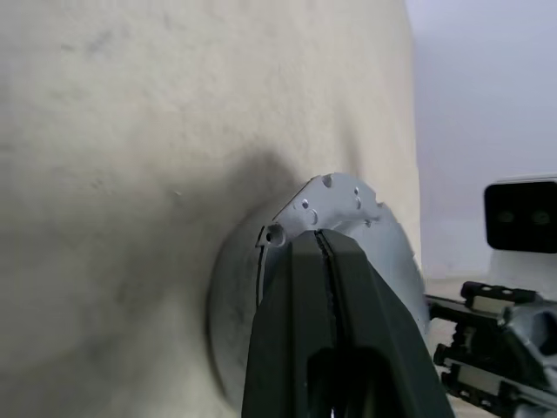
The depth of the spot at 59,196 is 7 centimetres.
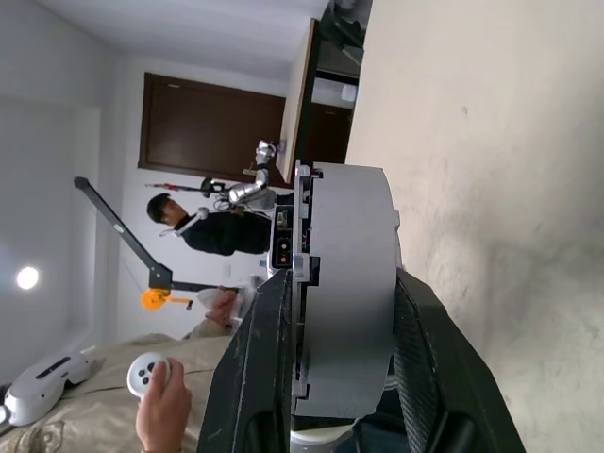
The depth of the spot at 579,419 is 16 centimetres.
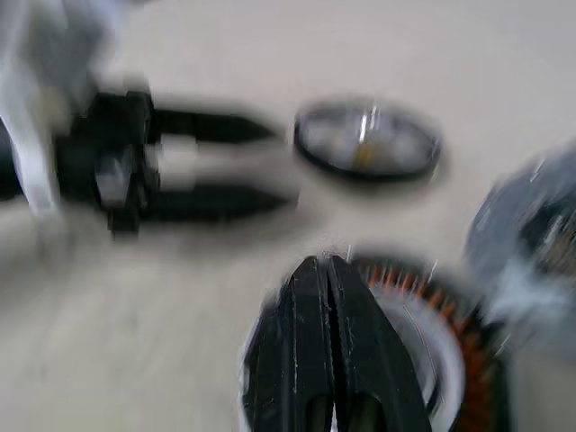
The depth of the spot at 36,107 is 13 centimetres.
